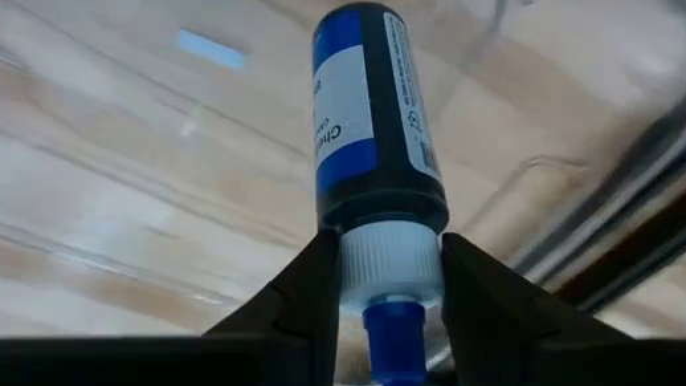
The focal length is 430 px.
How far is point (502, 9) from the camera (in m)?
0.194
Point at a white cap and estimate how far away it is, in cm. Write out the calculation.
Location: (390, 248)
Opposite edges: (384, 222), (392, 296)
Apparent size = sqrt((392 - 384)^2 + (296 - 222)^2) = 74 px
Physical size: about 1.7 cm
Distance = focal length * physical size / apparent size = 430 * 1.7 / 74 = 9.9 cm
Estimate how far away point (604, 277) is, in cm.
27.3
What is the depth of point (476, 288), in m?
0.076
